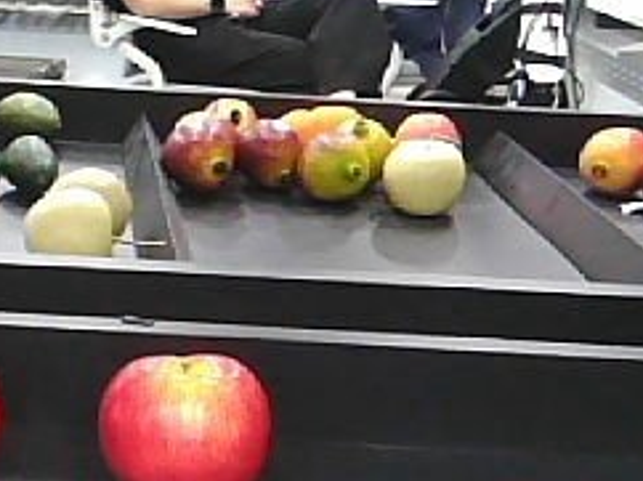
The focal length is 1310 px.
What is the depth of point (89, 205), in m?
1.074
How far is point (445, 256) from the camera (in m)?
1.245
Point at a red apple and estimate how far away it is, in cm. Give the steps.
Location: (187, 421)
Endpoints: (99, 435), (269, 435)
Size in the image = 269 − 99 = 170 px
Physical size ≈ 9.5 cm
Depth = focal length × physical size ÷ size in the image = 1310 × 9.5 ÷ 170 = 73.2 cm
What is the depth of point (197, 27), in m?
3.179
